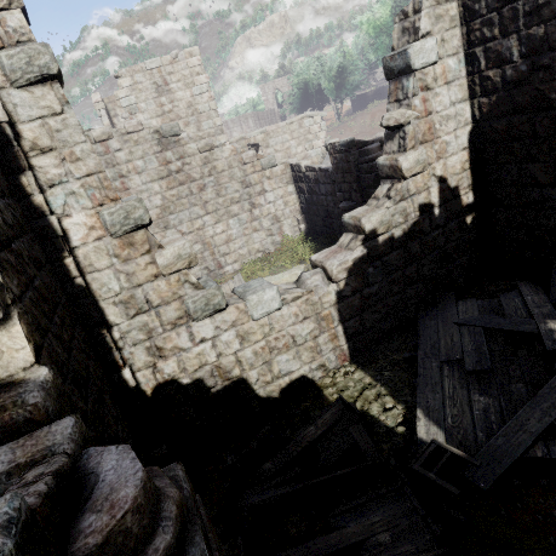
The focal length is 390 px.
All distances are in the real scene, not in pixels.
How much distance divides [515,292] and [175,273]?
6.92 meters

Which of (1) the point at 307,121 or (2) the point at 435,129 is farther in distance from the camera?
(1) the point at 307,121

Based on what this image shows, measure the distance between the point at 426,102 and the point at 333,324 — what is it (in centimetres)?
489

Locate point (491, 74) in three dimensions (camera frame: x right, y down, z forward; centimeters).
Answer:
(418, -403, 791)

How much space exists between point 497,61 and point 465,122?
1.24 m

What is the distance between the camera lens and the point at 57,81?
17.5ft

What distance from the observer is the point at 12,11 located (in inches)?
195

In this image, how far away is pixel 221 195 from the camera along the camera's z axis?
627 inches

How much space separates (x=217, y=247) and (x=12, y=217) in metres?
12.0

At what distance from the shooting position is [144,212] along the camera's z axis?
241 inches

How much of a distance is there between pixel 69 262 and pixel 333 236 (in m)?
11.6

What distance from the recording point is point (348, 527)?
16.6ft

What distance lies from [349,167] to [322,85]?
47492 mm

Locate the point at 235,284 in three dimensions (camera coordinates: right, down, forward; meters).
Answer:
(-1.40, 0.18, 12.52)

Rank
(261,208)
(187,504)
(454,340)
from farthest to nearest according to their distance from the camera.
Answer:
(261,208), (454,340), (187,504)

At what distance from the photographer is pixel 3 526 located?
4.24 feet

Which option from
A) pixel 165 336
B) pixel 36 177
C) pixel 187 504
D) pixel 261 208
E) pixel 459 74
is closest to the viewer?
pixel 187 504

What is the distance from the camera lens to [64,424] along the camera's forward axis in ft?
7.91

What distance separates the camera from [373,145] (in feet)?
39.8

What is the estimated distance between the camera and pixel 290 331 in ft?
25.4

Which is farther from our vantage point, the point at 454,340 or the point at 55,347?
the point at 454,340

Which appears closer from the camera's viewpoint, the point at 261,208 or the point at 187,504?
the point at 187,504

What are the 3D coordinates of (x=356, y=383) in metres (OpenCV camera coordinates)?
(1.54, 2.08, 7.87)
